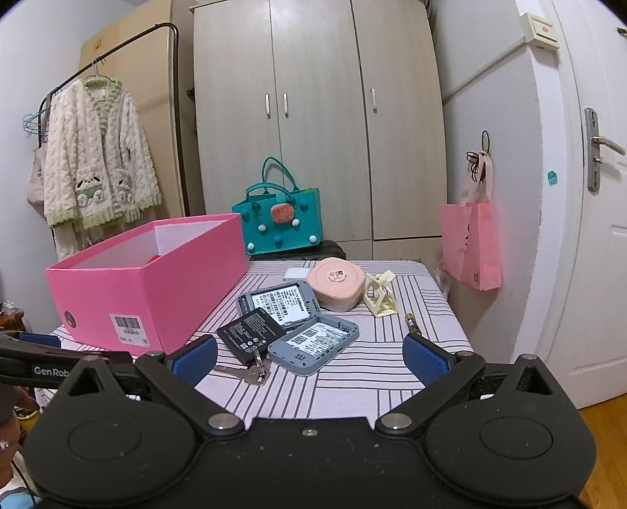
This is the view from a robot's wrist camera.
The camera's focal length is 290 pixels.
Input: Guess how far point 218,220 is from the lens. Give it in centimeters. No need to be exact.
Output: 51 cm.
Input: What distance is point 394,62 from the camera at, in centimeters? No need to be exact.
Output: 91 cm from the camera.
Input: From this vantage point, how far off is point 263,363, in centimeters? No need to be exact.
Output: Its depth is about 28 cm.
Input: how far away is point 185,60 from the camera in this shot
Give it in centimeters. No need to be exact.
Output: Its depth is about 101 cm.
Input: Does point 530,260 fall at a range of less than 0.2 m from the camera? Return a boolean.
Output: False
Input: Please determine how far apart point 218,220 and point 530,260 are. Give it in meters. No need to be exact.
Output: My estimate is 0.74 m.
